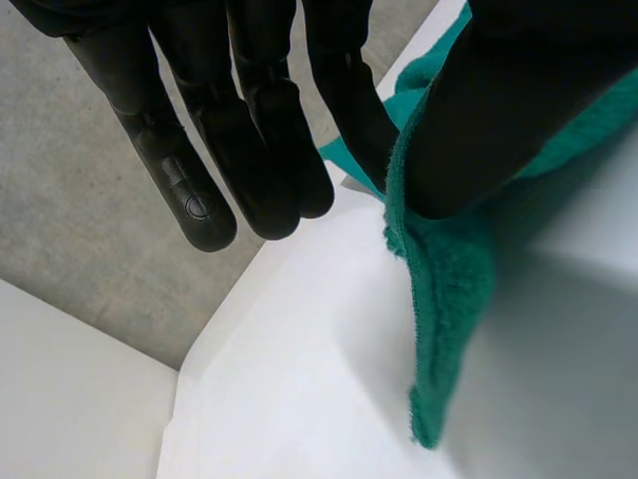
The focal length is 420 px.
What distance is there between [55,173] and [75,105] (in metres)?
0.095

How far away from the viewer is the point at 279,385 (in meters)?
0.300

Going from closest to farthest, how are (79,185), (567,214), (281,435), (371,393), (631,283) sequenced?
(631,283)
(567,214)
(371,393)
(281,435)
(79,185)

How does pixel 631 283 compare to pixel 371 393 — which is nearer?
pixel 631 283

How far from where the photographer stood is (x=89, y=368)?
20.44 inches

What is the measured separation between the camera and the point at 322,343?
28.3 centimetres

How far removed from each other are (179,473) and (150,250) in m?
0.331

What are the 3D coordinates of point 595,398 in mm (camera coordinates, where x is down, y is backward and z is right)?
(49, -125, 85)

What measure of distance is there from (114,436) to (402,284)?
1.234ft

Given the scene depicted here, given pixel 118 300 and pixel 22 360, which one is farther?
pixel 118 300

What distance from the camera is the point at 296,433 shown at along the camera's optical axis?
0.801ft

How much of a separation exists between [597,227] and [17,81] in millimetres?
640

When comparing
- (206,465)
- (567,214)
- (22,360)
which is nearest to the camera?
(567,214)

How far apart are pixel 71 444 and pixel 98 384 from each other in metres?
0.109

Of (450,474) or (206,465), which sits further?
(206,465)

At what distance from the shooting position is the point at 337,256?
348 mm

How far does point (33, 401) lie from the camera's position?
422 mm

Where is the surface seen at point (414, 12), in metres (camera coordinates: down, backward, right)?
(-0.349, -0.635, 0.147)

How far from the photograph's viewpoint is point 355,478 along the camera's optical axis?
0.586 feet

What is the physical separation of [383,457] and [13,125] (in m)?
0.600

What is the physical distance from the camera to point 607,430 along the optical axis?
0.116 metres

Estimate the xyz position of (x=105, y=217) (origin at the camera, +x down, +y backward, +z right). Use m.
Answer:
(-0.031, -0.579, -0.299)

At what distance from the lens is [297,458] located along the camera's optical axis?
0.227 metres
